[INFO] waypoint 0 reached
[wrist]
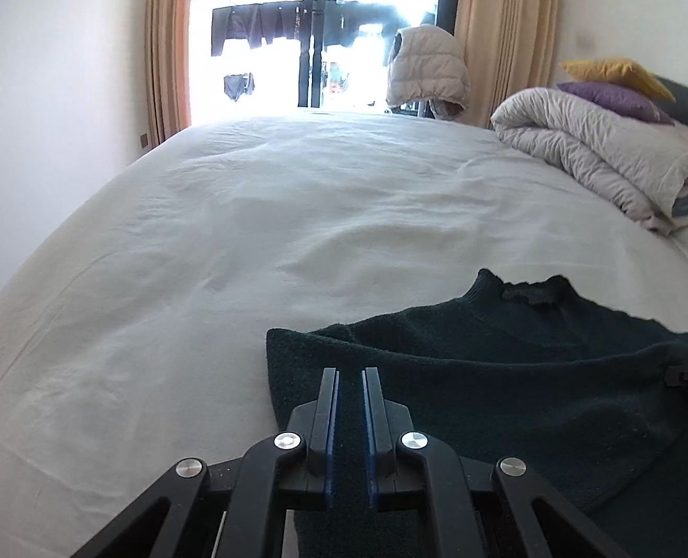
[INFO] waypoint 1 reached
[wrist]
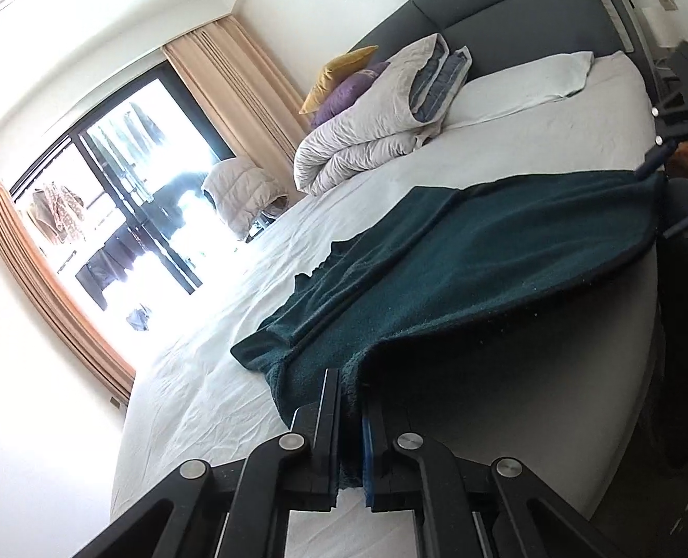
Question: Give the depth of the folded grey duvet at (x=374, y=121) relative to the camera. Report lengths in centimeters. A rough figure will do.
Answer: approx. 116 cm

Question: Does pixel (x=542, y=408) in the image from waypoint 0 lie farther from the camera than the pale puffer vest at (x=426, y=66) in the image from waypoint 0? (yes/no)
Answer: no

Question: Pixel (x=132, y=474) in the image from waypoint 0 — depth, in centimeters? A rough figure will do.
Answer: approx. 13 cm

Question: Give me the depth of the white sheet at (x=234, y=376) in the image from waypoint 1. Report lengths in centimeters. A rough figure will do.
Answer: approx. 47 cm

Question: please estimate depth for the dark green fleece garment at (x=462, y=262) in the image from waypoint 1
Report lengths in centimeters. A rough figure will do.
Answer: approx. 33 cm

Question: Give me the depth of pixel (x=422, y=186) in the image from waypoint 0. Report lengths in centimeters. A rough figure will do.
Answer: approx. 52 cm

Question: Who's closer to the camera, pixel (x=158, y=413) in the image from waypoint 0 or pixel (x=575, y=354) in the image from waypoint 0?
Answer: pixel (x=158, y=413) in the image from waypoint 0

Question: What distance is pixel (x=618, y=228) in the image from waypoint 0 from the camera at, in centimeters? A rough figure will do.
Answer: approx. 54 cm

